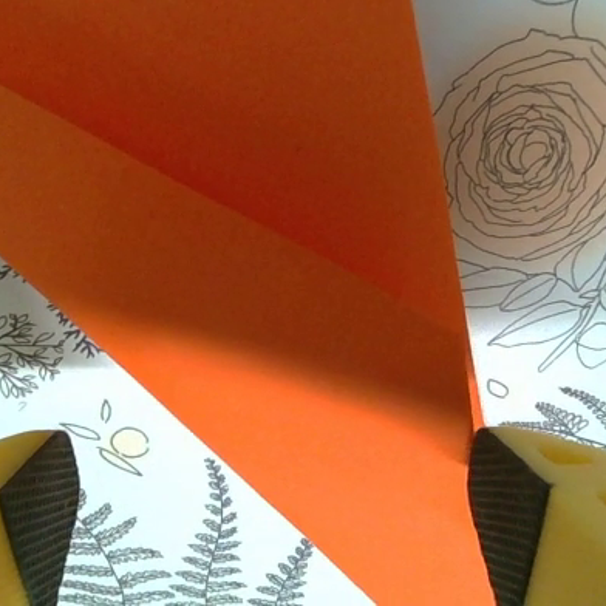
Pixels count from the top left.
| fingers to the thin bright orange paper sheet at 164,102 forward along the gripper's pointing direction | 2.3 cm |
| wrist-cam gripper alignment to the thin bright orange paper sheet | 1.7 cm left / 5.0 cm up |
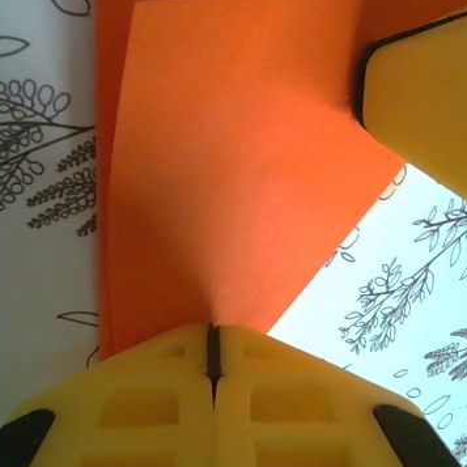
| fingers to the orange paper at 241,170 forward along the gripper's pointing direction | 0.7 cm |
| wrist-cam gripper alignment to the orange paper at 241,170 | 0.5 cm right / 3.3 cm up |
